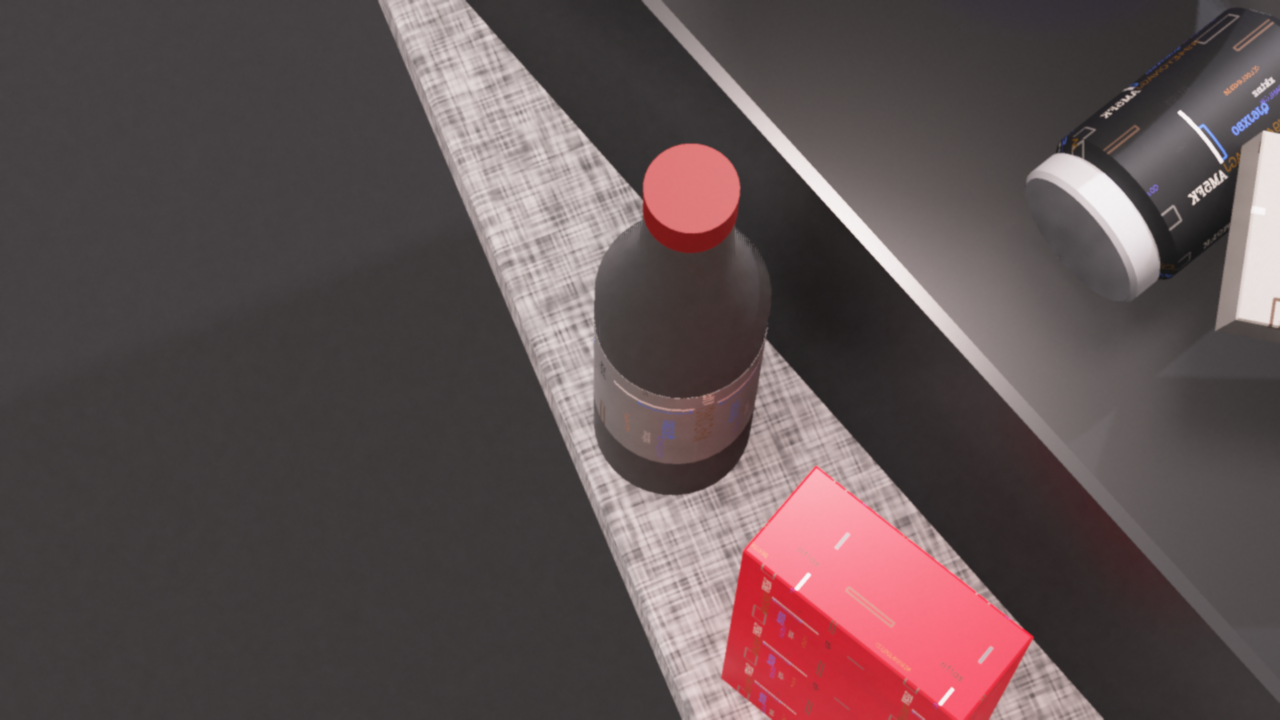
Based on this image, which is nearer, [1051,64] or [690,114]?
[690,114]

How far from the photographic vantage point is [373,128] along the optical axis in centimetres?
203.8

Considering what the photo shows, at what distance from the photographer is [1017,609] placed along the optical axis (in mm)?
1164

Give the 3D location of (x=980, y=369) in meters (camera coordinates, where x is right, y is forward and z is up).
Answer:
(0.111, 1.027, -0.003)

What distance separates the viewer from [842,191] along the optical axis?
4.026 feet

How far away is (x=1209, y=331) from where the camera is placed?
121.1cm

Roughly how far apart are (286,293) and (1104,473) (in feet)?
2.97

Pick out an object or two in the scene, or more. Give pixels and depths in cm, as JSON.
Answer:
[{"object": "bottle", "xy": [679, 329], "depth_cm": 103.9}]

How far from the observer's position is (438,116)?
1.24 m

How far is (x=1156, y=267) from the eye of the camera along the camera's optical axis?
1.17m

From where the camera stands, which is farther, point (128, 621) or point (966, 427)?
point (128, 621)

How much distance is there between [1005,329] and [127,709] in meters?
0.86

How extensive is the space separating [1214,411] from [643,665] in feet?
2.54

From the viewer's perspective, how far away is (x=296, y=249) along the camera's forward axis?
2010mm

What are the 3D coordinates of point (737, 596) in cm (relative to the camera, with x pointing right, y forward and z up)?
(3.2, 105.2, -7.9)

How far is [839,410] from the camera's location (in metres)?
1.19

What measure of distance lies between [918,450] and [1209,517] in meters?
0.13

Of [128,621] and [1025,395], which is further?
[128,621]
